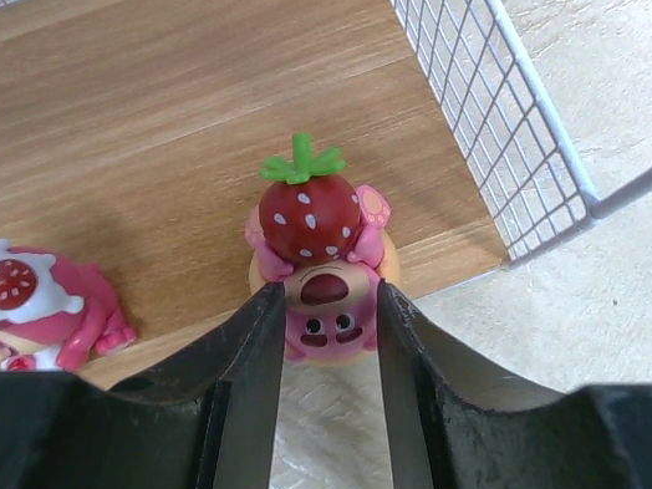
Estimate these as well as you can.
Input: The gripper must shift which way to line up with the pink-and-white toy near (37, 310), left or right?
A) left
B) right
Output: A
Input: how much to nudge the hand left or right for the strawberry near (307, 210)
Answer in centimeters.
Output: 0.6 cm to the left.
